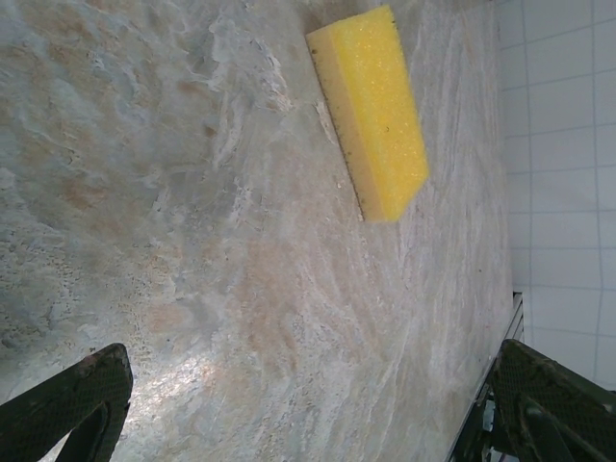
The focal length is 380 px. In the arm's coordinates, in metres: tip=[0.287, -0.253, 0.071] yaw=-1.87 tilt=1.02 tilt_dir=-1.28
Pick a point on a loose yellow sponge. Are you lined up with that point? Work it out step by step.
Loose yellow sponge: at (370, 111)
Going straight down, the gripper lands at: (168, 329)
Gap right in the picture ≈ 0.107 m
Gap up in the picture ≈ 0.101 m
Picture right, in the arm's axes = (cos(yaw), sin(yaw)) = (cos(-1.87), sin(-1.87)) = (-0.295, -0.956)
Picture up, in the arm's axes = (-sin(yaw), cos(yaw)) = (0.956, -0.295)
Move = gap right × picture right + gap up × picture up = 0.107 × (-0.295, -0.956) + 0.101 × (0.956, -0.295) = (0.065, -0.132) m
Target = tip + move = (0.287, -0.253) + (0.065, -0.132) = (0.352, -0.385) m
Distance to move = √(0.065² + (-0.132)²) = 0.147 m
Lined up (within 0.02 m)? 0.147 ≥ 0.02, so no
